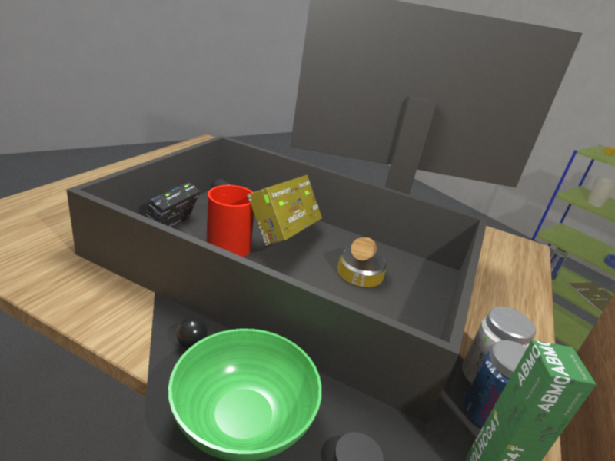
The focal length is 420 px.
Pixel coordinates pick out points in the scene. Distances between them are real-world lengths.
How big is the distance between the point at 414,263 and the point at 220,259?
431 millimetres

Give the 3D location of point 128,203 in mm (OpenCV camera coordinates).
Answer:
(-322, -49, 761)

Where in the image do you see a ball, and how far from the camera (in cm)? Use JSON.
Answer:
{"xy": [191, 332], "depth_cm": 54.7}

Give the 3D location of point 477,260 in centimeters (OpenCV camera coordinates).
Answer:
(26.1, 4.7, 64.8)

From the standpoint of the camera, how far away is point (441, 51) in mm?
837

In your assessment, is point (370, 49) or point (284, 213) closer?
point (284, 213)

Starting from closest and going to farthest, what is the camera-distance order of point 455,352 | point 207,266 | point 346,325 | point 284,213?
point 455,352
point 346,325
point 207,266
point 284,213

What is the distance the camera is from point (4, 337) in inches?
66.91

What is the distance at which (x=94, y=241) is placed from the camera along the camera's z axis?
2.196 feet

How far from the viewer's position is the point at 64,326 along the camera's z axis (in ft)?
1.86

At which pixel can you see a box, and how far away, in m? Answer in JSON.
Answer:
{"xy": [284, 209], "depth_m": 0.734}

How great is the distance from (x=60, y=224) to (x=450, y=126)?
80.0 centimetres

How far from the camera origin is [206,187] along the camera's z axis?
0.97m

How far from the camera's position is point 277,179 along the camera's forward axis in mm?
939

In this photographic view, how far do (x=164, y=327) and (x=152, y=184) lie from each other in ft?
1.05

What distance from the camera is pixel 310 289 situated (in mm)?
523

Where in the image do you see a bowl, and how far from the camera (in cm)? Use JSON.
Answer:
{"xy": [244, 394], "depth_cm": 51.4}

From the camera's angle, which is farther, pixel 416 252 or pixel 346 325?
pixel 416 252

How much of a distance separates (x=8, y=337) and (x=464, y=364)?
182.0 cm

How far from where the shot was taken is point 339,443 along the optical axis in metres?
0.45

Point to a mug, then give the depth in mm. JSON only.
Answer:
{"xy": [230, 219], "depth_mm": 716}
